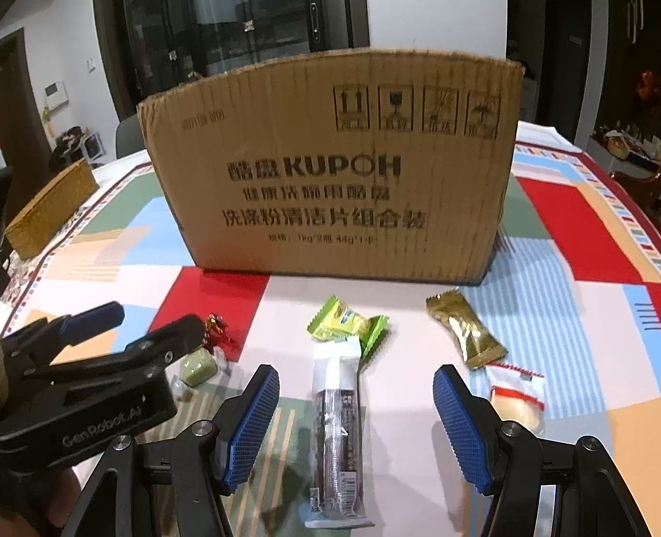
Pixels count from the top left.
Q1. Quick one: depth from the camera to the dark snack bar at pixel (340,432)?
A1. 5.0 in

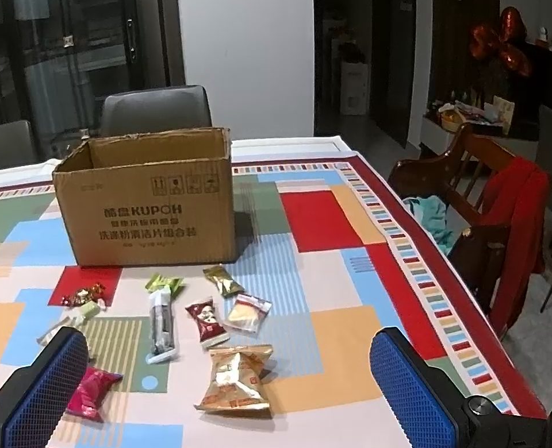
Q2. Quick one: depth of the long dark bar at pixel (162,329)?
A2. 14.1 in

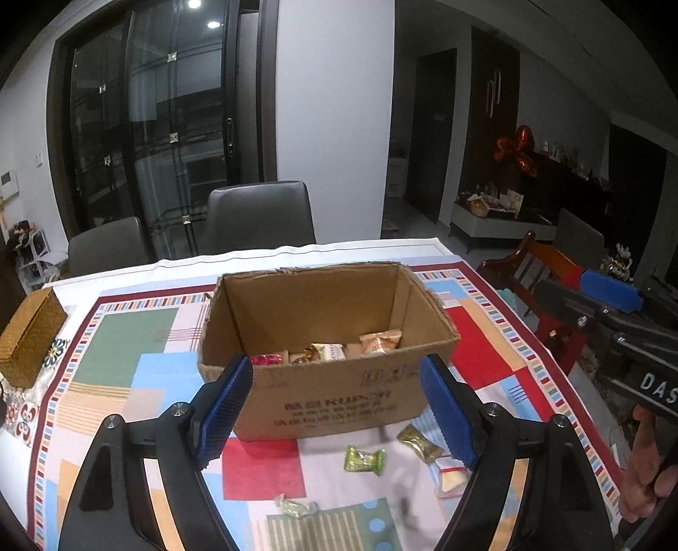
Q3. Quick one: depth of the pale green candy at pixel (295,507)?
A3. 8.0 in

